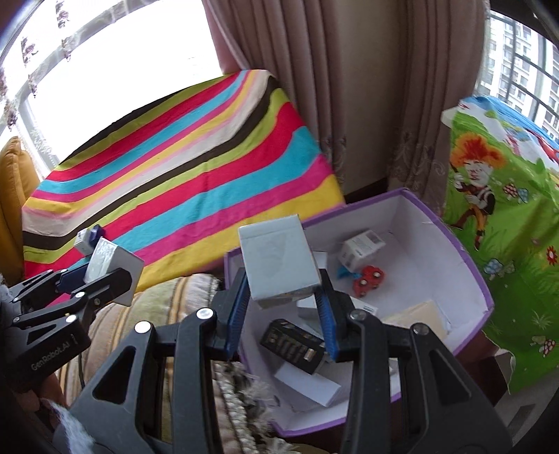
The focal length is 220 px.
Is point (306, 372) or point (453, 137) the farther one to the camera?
point (453, 137)

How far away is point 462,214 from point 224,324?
1.770ft

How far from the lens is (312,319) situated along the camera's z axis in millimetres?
287

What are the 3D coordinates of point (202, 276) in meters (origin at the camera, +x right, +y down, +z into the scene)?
(-0.107, 0.077, 0.265)

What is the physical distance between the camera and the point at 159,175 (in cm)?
45.5

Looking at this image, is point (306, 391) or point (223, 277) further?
point (223, 277)

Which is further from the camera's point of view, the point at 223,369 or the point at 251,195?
the point at 251,195

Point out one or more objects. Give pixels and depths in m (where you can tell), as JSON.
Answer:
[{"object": "silver-grey box", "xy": [112, 262], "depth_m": 0.115}, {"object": "purple-rimmed bin", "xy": [475, 272]}, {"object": "green cartoon-print bag", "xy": [507, 227]}, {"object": "red toy car", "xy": [367, 279], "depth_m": 0.300}, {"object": "white box", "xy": [276, 257], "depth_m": 0.100}, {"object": "black box", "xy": [293, 344], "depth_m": 0.229}]

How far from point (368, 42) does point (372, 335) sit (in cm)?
79.5

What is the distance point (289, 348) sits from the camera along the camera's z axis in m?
0.229

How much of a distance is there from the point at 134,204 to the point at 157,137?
0.289 m

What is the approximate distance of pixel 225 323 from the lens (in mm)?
72

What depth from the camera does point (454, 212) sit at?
394mm

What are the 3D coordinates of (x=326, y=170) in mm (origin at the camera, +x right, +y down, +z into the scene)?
(71, -76, 338)

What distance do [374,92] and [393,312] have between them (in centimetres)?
73.4

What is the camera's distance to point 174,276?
0.894 ft

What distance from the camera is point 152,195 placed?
40.5cm

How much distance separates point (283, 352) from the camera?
229 millimetres
